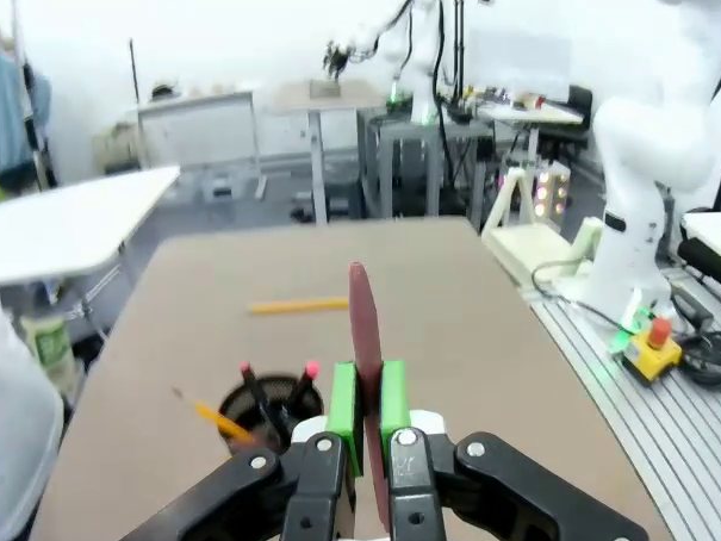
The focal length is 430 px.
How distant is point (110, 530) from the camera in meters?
0.300

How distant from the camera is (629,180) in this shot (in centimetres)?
62.1

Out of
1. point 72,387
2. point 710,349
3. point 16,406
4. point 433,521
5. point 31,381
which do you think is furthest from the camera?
point 72,387

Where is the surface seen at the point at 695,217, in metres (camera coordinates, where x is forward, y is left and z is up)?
(0.921, -0.908, 0.147)

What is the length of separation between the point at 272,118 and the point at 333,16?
115.5cm

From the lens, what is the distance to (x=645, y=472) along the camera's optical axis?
464 millimetres

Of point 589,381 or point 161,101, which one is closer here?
point 589,381

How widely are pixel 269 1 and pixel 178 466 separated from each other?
13.163 feet

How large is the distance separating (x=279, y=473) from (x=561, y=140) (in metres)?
3.430

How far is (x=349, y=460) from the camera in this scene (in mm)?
108

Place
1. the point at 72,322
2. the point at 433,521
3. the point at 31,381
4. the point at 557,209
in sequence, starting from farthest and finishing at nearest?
the point at 557,209 → the point at 72,322 → the point at 31,381 → the point at 433,521

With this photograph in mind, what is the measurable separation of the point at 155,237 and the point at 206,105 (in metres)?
1.135

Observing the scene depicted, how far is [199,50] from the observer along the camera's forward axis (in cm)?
346.9

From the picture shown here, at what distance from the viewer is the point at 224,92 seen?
3018mm

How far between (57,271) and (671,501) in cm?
111.4

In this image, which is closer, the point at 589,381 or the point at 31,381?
the point at 31,381

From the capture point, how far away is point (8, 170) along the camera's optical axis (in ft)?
6.302

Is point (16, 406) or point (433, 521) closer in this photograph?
point (433, 521)

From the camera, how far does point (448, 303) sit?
598 mm

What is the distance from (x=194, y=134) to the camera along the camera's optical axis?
12.870 ft

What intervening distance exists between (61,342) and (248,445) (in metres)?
1.607

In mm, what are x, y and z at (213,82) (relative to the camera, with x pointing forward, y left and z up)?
(3669, 1387, 1769)

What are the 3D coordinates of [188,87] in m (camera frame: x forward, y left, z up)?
(3.637, 1.630, 1.731)
